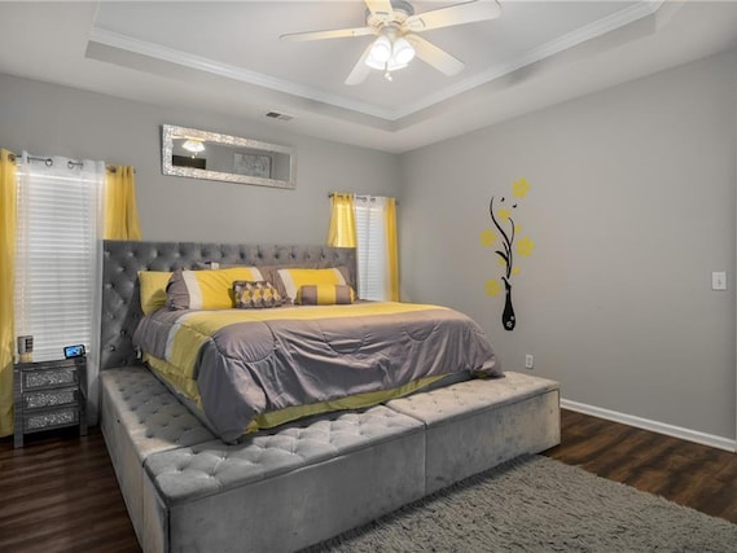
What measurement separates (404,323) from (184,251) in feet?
7.21

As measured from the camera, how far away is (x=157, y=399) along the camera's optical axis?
2571mm

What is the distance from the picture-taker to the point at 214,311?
3.00 meters

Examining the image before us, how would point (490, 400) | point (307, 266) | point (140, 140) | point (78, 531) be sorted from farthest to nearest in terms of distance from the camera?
point (307, 266) → point (140, 140) → point (490, 400) → point (78, 531)

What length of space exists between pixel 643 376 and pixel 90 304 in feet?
13.9

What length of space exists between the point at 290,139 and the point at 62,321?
2.66 m

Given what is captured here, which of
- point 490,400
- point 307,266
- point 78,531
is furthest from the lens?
point 307,266

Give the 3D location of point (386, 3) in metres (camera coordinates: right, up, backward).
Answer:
(0.09, 1.44, -2.36)

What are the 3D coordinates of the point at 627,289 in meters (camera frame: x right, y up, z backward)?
(1.99, -0.10, -3.47)

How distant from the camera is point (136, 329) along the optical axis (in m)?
3.47

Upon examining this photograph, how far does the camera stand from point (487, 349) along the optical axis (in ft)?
10.2

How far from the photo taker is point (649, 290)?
3351 millimetres

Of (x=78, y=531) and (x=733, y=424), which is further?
(x=733, y=424)

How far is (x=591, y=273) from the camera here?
370cm

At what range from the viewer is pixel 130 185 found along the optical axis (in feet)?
11.8

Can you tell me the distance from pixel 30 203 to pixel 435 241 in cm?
375

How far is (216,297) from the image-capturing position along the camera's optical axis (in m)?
3.39

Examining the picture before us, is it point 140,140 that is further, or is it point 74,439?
point 140,140

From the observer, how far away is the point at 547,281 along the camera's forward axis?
401 cm

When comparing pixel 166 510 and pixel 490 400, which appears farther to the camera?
pixel 490 400

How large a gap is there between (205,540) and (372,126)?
3.89 m

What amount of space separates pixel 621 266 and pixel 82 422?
414 centimetres

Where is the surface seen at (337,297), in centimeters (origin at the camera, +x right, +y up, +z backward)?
(-27, -18, -385)
